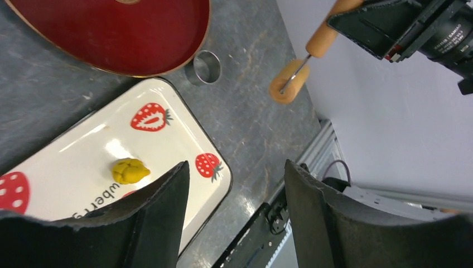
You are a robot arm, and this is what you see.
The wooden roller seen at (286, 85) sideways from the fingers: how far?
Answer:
right 2.6 in
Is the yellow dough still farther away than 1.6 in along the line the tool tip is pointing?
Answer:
yep
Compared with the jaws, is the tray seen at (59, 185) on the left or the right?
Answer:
left
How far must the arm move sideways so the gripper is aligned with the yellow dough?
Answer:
left 5.9 in
